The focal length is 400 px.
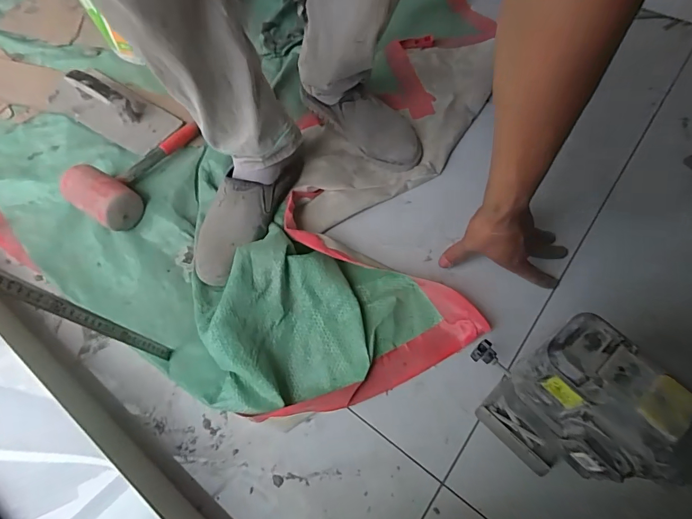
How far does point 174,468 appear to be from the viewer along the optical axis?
1.616ft

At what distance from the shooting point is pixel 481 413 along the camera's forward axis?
19.92 inches

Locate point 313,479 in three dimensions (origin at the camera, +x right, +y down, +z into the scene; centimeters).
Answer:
(-3.9, 26.7, 48.4)

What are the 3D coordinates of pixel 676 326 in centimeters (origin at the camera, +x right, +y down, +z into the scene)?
(71.4, 14.5, 85.8)

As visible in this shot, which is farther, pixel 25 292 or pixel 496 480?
pixel 496 480

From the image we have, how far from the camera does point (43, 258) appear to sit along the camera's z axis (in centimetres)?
63.1

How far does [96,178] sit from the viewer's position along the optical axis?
63.0 cm

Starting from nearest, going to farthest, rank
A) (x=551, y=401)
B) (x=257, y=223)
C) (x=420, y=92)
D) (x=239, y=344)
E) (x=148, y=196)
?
(x=551, y=401)
(x=239, y=344)
(x=257, y=223)
(x=148, y=196)
(x=420, y=92)

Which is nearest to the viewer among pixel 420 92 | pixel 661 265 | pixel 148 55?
pixel 148 55

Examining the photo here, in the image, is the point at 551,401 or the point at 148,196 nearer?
the point at 551,401

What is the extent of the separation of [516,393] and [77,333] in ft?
1.96

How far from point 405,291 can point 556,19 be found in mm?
385

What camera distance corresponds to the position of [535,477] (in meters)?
0.48

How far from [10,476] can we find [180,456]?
0.17 metres

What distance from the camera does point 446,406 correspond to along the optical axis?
0.51m

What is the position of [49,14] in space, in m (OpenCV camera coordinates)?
(-0.708, -0.584, 0.948)

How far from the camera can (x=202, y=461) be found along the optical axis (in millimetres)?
498

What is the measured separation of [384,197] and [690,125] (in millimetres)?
552

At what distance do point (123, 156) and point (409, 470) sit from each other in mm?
699

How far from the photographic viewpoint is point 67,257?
0.64 metres

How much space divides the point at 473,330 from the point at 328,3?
448 mm

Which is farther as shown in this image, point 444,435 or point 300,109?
point 300,109

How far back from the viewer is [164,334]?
567 millimetres
